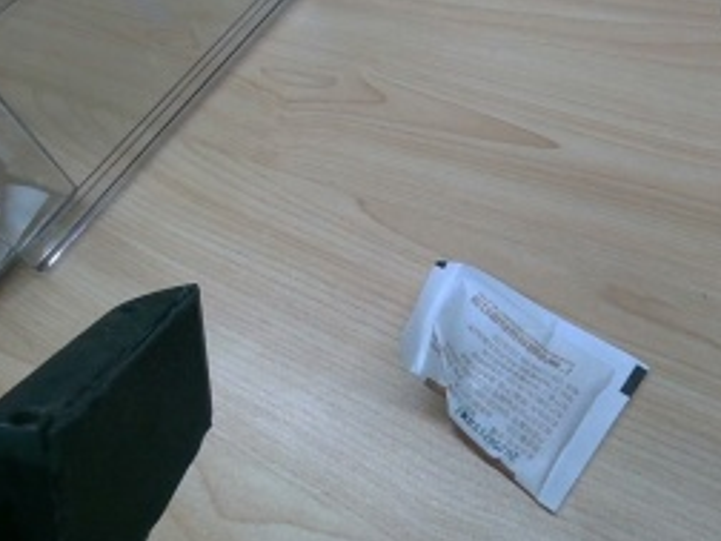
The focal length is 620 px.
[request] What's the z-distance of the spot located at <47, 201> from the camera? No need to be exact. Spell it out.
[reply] twenty-four centimetres
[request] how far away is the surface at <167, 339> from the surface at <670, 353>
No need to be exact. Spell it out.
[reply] fifteen centimetres
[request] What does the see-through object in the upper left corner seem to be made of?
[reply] Clear plastic, it seems.
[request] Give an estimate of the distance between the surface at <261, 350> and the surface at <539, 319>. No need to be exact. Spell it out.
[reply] nine centimetres
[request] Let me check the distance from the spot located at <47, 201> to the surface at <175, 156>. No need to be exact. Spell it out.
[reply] five centimetres
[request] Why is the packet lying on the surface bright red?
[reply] It's not red; it's mostly white.
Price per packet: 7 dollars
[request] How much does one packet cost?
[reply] 7 dollars
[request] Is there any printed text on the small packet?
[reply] Yes, there is.
